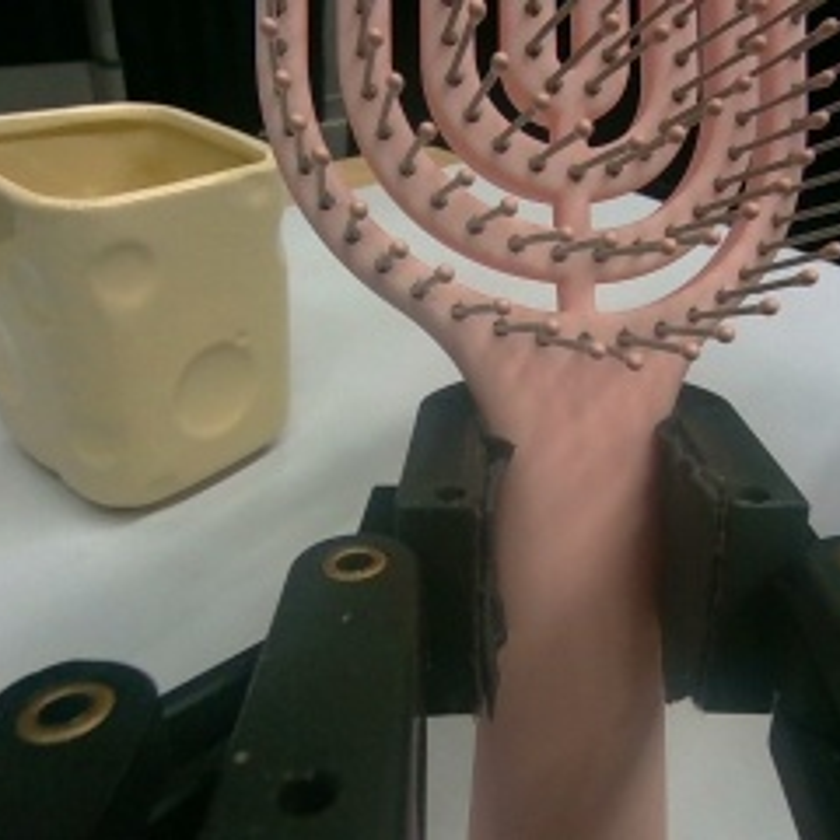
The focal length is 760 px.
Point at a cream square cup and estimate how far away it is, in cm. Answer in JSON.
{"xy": [106, 201], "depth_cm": 19.5}
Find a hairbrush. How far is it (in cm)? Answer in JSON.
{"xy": [736, 82], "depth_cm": 8.4}
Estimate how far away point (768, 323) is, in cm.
44.3
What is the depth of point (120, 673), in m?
0.06
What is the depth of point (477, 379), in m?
0.09
